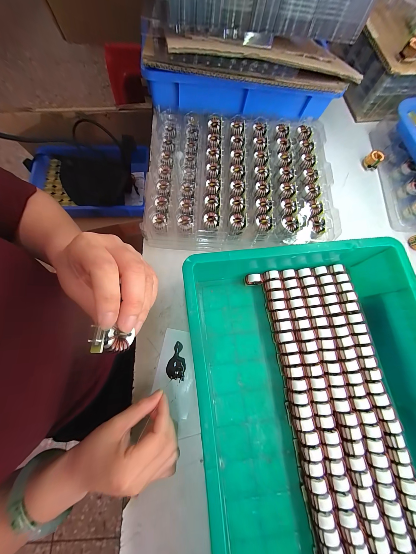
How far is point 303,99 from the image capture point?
38.7cm

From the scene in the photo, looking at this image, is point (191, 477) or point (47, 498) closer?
point (47, 498)

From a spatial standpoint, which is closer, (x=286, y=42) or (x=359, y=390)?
(x=359, y=390)

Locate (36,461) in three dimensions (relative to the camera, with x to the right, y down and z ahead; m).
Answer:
(-0.195, 0.210, 0.213)

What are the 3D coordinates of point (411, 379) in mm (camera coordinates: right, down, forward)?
(269, 136, 263)

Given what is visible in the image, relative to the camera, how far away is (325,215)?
0.31 metres

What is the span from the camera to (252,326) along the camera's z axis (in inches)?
11.70

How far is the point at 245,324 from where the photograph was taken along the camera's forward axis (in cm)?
29.8

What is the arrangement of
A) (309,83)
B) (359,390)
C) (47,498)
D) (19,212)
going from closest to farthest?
1. (47,498)
2. (19,212)
3. (359,390)
4. (309,83)

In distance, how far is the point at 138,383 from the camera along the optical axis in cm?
27.0

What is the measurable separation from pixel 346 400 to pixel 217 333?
184mm

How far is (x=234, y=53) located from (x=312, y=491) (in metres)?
0.60

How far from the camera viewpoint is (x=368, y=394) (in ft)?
0.85

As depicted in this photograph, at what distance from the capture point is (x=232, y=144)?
34.4 cm

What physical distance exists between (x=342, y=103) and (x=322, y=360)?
0.57 meters

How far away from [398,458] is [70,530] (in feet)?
4.05

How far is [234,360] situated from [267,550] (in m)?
0.21

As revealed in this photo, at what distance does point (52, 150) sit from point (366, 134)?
2.980 ft

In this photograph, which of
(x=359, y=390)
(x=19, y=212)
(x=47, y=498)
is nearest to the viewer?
(x=47, y=498)

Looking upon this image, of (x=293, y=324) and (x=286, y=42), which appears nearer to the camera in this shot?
(x=293, y=324)

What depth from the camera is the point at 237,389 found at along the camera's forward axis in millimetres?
272

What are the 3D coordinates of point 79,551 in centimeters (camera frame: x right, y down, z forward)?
(-50.6, 108.0, 74.1)

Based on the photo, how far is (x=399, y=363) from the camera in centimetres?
27.7
